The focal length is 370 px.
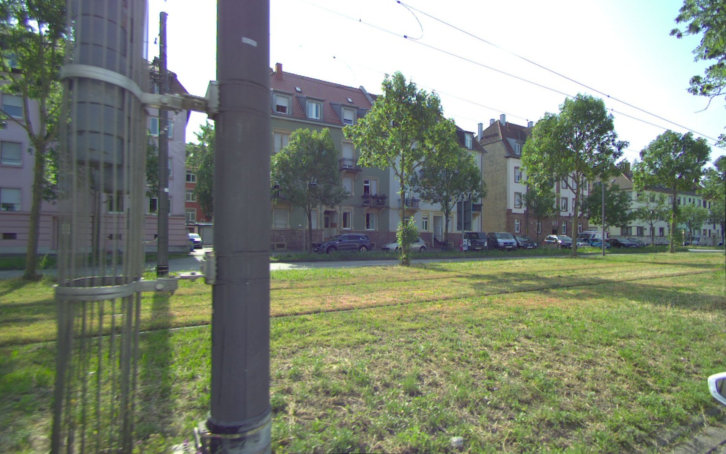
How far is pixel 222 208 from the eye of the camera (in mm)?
1947

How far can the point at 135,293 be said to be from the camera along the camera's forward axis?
25.4 ft

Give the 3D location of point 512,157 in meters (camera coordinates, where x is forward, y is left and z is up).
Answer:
(51.78, -20.44, 9.66)

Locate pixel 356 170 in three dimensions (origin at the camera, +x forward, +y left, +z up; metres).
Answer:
(38.34, 0.96, 5.88)

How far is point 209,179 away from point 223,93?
1.46 feet

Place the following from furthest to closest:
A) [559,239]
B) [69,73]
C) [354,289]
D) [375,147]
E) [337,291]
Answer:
1. [559,239]
2. [375,147]
3. [354,289]
4. [337,291]
5. [69,73]

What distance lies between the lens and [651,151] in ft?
95.5

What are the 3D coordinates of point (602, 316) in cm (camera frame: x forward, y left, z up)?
(586, -372, -130)

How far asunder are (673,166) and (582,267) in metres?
20.8

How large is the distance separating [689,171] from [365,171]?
88.7 ft

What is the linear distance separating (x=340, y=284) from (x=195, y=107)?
7521 millimetres

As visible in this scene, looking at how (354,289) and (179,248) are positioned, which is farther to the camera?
(179,248)

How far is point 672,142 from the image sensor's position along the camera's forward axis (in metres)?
29.1

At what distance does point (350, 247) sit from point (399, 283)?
1699 cm

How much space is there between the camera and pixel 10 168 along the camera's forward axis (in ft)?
83.8

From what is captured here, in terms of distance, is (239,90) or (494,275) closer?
(239,90)

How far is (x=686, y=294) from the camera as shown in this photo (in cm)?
791

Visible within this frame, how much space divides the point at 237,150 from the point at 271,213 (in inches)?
1326

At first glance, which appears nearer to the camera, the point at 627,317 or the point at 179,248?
the point at 627,317

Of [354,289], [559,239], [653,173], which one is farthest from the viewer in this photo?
[559,239]

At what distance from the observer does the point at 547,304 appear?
6668mm

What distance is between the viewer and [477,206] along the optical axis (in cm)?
4680

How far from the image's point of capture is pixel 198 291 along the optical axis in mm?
8031
